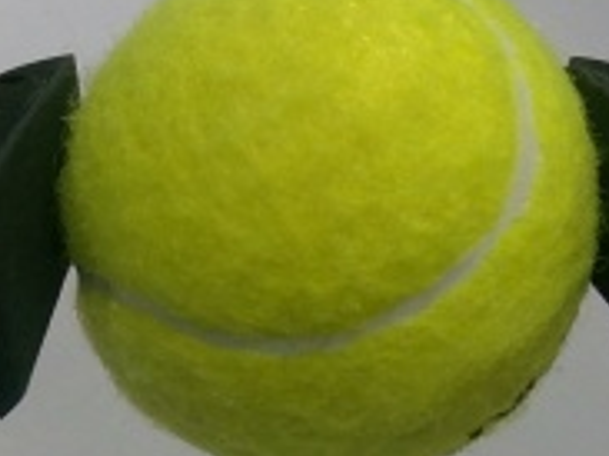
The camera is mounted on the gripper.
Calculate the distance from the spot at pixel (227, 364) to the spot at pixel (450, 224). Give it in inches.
Around 1.1 in.

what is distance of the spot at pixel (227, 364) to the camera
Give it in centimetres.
Around 8.0 cm.

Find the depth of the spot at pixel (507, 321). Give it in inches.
Around 3.1 in.

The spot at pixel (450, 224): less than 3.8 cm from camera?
Nope.

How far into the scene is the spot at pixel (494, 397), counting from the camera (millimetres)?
Around 84 mm.

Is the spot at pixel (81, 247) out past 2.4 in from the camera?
Yep.

